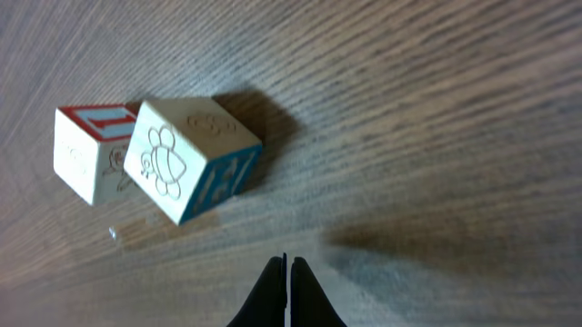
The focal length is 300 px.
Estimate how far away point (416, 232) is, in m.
0.090
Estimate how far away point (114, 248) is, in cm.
17.8
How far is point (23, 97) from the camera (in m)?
0.191
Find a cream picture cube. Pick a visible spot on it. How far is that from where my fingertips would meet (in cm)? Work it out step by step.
Where the fingertips would meet: pixel (287, 270), depth ≈ 9.5 cm
Cream picture cube: pixel (195, 150), depth ≈ 8.5 cm
Ahead = object depth - fingertip depth = 8.5 - 9.5 = -1.0 cm
Right of the fingertips ≈ -2.7 cm
Down from the fingertips ≈ -3.8 cm
Distance = √(ahead² + right² + down²) = √((-1.0)² + (-2.7)² + (-3.8)²) = 4.8 cm
